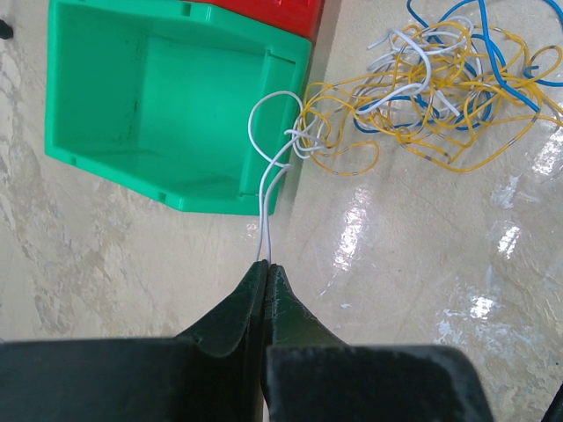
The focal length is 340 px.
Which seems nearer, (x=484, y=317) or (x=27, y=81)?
(x=484, y=317)

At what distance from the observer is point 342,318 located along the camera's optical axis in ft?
0.887

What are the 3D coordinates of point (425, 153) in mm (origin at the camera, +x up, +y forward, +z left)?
(40, 225, -91)

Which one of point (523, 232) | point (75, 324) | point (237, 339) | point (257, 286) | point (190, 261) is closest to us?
point (237, 339)

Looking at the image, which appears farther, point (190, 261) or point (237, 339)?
point (190, 261)

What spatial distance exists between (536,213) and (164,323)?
33.8 centimetres

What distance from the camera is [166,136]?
31.0 cm

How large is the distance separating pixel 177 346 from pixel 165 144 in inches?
11.91

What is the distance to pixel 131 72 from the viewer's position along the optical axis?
297mm

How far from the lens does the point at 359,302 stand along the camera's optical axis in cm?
26.2

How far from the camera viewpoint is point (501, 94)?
0.641 feet

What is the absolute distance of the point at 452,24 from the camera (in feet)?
0.640

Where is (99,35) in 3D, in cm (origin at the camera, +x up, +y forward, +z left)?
(13.7, 26.1, 14.4)

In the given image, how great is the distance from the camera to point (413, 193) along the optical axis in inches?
9.14

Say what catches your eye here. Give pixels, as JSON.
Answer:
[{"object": "white cable", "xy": [268, 158]}]

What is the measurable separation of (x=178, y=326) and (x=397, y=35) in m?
0.320

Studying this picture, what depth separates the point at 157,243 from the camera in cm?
34.1

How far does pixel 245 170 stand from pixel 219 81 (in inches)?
3.75
